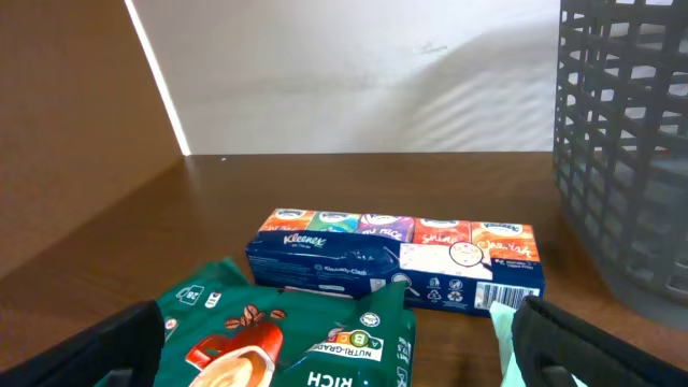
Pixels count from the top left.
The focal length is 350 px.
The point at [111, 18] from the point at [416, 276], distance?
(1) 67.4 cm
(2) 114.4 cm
(1) 67.4 cm
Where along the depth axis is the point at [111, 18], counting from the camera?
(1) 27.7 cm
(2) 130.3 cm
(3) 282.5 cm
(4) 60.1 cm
(4) 60.1 cm
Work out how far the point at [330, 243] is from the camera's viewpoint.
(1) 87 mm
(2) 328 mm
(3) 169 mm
(2) 328 mm
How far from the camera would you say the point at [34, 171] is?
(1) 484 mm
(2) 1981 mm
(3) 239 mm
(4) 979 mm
(1) 484 mm
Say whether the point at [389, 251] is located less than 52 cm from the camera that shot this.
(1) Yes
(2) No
(1) Yes
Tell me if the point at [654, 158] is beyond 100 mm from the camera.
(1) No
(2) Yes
(2) Yes
